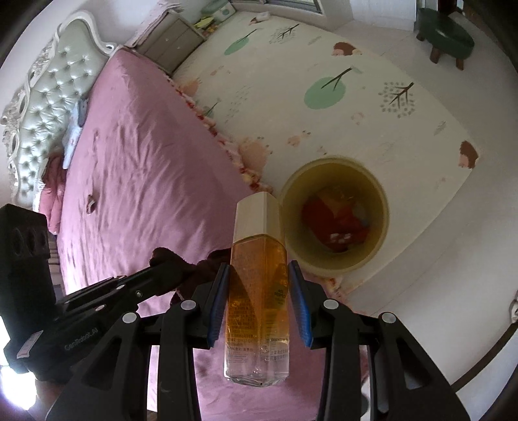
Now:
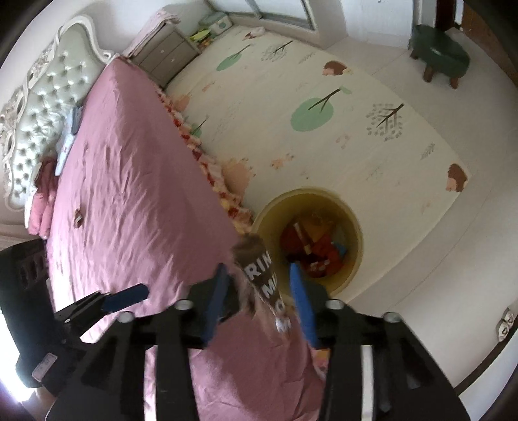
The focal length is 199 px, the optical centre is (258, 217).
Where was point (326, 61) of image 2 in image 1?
[335, 42]
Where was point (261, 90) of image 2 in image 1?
[272, 71]
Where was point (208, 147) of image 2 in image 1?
[222, 127]
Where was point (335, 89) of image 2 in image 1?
[346, 69]
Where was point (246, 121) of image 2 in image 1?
[260, 101]
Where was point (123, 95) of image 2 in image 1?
[133, 79]
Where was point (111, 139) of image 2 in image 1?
[125, 119]
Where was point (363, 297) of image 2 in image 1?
[383, 274]
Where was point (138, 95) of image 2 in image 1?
[149, 78]
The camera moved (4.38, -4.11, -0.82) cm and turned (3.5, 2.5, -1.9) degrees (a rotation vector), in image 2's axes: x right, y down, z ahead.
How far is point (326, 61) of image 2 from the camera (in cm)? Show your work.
Match in image 1: (335, 42)
Lens distortion: too large to triangulate
Estimated depth ~ 75.6 cm
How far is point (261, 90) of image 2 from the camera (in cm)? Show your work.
Match in image 1: (272, 71)
Lens distortion: too large to triangulate
Estimated depth ~ 88.0 cm
